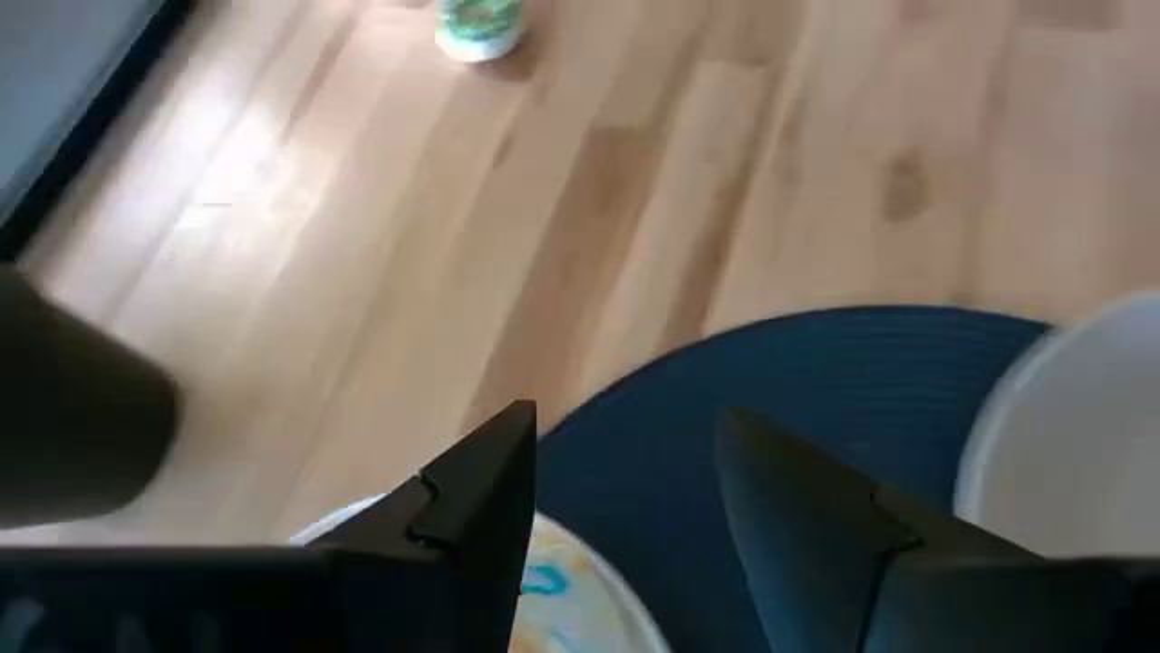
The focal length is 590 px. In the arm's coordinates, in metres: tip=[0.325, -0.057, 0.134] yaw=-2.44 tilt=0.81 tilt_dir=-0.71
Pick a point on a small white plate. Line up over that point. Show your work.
Small white plate: pixel (1057, 488)
Spot straight below the gripper: (668, 528)
Gap right in the picture ≈ 0.135 m
Gap up in the picture ≈ 0.008 m
Picture right, in the arm's axes = (cos(yaw), sin(yaw)) = (cos(-2.44), sin(-2.44)) = (-0.764, -0.645)
Picture up, in the arm's axes = (-sin(yaw), cos(yaw)) = (0.645, -0.764)
Move = gap right * picture right + gap up * picture up = 0.135 * (-0.764, -0.645) + 0.008 * (0.645, -0.764) = (-0.098, -0.093) m
Goal = tip + move = (0.325, -0.057) + (-0.098, -0.093) = (0.227, -0.150) m
Length of the move = sqrt((-0.098)^2 + (-0.093)^2) = 0.135 m
Lined up to begin with (within 0.02 m)? 0.135 >= 0.02, so no
